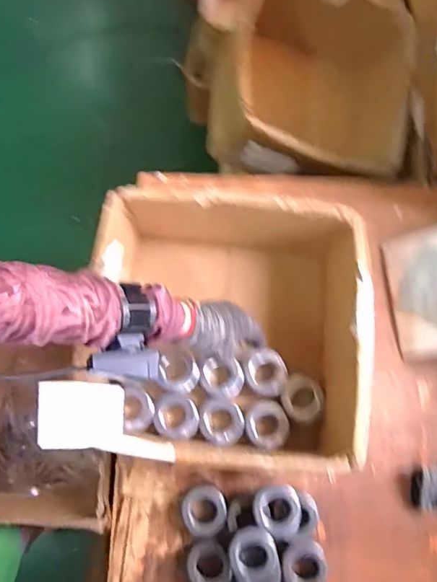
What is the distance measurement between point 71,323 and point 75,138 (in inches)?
59.03

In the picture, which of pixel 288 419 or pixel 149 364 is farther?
pixel 288 419

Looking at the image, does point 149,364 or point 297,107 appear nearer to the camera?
point 149,364

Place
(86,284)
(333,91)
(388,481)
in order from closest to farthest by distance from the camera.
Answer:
1. (86,284)
2. (388,481)
3. (333,91)

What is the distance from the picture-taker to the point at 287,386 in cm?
67.7

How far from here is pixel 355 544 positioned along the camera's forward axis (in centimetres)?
66.7

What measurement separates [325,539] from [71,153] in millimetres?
1517

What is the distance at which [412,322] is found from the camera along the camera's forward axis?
0.72m

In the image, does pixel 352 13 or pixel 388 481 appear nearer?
pixel 388 481

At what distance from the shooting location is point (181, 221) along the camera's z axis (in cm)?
66.6

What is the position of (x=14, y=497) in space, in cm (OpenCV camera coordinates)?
(-33.7, 34.2, 77.2)

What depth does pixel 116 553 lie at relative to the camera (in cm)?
66.3

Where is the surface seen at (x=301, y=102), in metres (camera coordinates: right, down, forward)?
(0.178, -0.405, 1.045)

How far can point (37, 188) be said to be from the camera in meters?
1.68

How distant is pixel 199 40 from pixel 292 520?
3.391 ft

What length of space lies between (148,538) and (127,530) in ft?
0.13

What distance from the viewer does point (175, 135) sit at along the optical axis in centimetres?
176.0

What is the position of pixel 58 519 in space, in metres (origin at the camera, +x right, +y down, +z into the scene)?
(-0.226, 0.323, 0.661)

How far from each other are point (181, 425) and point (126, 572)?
21.6 centimetres

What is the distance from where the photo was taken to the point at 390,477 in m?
0.70

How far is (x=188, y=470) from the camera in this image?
66.9 cm

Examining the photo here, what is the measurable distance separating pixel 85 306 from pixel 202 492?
36.4 centimetres

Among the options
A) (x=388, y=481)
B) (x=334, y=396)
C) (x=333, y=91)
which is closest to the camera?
(x=334, y=396)
